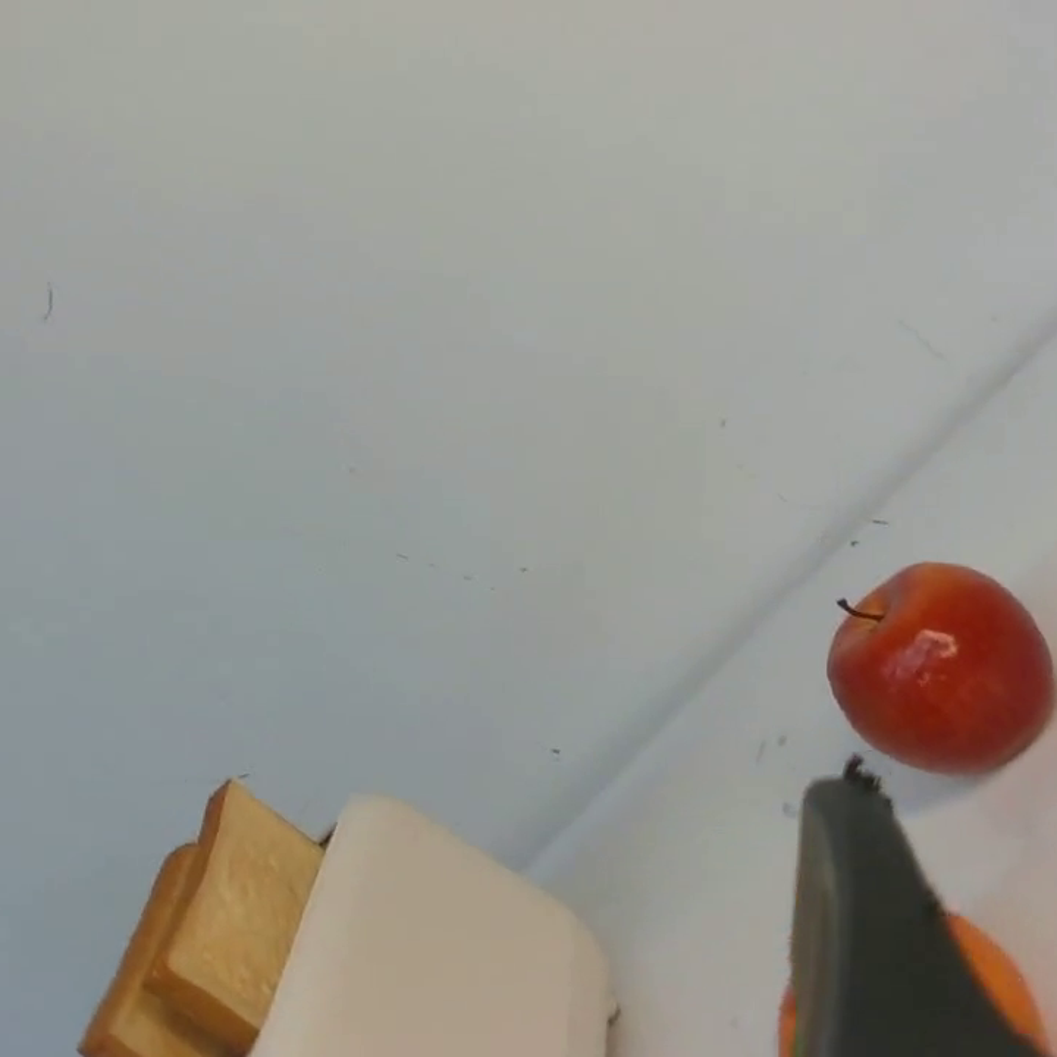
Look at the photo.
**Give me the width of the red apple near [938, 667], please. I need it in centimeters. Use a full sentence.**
Side to side, the width of the red apple near [938, 667] is about 7.9cm.

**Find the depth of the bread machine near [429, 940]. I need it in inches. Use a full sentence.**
From the viewpoint of this photo, the bread machine near [429, 940] is 23.0in away.

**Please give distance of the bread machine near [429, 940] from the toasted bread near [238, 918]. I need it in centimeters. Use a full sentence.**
The distance separating the bread machine near [429, 940] and the toasted bread near [238, 918] is roughly 8.8cm.

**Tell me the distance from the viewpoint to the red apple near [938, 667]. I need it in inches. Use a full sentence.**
Measured from the camera, the red apple near [938, 667] is 19.7in away.

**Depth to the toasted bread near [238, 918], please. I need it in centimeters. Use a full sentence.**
The toasted bread near [238, 918] is at a depth of 54.5cm.

